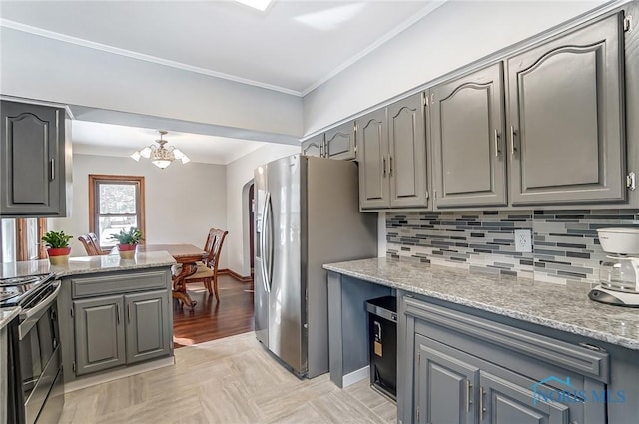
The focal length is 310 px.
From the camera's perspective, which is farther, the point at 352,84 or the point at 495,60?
the point at 352,84

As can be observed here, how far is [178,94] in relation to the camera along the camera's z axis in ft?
8.54

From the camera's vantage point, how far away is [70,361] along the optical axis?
2.25 meters

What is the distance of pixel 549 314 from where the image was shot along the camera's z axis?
1138 millimetres

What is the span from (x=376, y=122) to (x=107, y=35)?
2033 mm

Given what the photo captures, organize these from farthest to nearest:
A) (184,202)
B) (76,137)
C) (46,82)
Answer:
(184,202), (76,137), (46,82)

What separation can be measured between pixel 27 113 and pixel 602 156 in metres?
3.35

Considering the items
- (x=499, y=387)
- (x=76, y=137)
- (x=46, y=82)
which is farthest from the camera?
(x=76, y=137)

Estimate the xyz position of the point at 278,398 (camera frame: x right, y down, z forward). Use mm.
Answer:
(-291, 1313, 2148)

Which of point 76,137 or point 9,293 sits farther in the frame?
point 76,137

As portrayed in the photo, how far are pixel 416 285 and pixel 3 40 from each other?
3.06 m

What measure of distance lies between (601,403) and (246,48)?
275 centimetres

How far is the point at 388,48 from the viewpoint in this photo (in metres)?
2.31

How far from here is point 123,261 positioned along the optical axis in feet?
8.66

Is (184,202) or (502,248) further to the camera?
(184,202)

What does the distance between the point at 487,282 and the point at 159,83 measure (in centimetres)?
281

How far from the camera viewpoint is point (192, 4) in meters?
1.85

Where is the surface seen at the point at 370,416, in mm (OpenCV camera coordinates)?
(327, 1300, 1940)

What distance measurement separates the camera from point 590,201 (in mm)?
1289

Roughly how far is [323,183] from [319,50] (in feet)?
3.45

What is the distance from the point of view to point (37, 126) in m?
2.17

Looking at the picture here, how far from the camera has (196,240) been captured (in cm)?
648

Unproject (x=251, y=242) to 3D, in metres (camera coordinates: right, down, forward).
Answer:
(-1.37, 0.62, 6.12)
